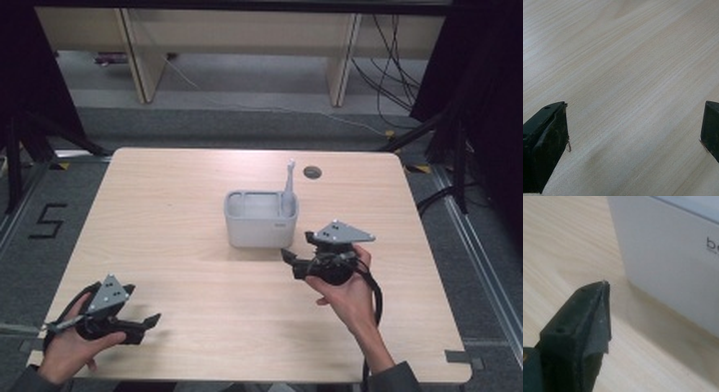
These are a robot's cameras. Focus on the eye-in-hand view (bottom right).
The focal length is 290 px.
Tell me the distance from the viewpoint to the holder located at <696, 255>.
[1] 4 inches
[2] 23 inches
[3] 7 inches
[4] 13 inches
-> [3]
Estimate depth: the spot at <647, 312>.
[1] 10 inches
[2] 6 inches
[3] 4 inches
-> [1]
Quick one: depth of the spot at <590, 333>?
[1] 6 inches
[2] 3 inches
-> [2]
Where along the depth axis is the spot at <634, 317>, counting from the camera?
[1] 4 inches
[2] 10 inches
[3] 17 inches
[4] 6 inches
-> [2]
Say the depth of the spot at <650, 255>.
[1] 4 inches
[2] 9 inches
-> [2]
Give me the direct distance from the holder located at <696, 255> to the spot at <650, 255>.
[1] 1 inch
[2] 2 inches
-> [2]
